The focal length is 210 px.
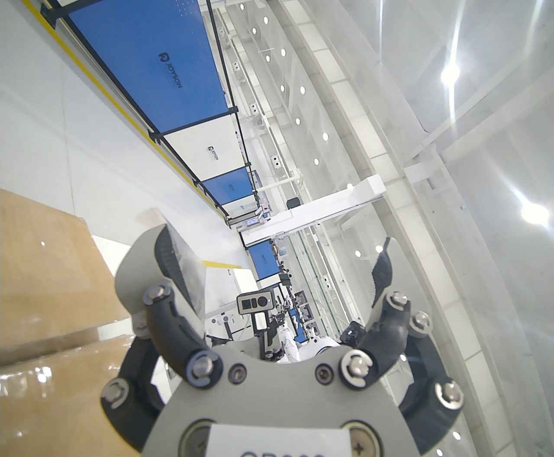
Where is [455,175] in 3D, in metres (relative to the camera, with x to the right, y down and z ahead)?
(5.754, -1.743, 6.635)

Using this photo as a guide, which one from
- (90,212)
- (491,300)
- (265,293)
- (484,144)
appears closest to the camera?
(265,293)

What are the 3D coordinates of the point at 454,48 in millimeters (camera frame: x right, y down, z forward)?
(4757, -5020, 5138)

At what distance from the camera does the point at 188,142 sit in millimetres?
2945

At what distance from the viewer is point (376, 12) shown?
20.230 feet

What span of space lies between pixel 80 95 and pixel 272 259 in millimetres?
6852

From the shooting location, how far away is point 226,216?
6286 millimetres

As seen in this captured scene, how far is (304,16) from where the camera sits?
8204 mm

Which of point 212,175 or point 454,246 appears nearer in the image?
point 212,175

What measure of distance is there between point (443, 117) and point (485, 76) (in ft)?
4.956

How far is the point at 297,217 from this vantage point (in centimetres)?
760.5

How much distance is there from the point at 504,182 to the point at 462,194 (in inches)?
50.73

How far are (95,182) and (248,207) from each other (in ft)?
15.740

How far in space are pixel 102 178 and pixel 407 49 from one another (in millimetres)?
8845

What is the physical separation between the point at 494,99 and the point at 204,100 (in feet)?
23.690

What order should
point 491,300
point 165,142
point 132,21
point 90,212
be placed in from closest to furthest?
point 90,212
point 132,21
point 165,142
point 491,300

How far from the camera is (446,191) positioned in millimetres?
7103

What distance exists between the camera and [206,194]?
461.8cm

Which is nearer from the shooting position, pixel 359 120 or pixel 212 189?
pixel 212 189

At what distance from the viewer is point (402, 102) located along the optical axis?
22.194 ft

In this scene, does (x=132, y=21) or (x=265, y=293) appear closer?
(x=265, y=293)

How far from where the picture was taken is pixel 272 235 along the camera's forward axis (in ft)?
24.752

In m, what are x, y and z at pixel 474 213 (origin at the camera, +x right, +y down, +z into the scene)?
(6.349, -0.497, 6.547)
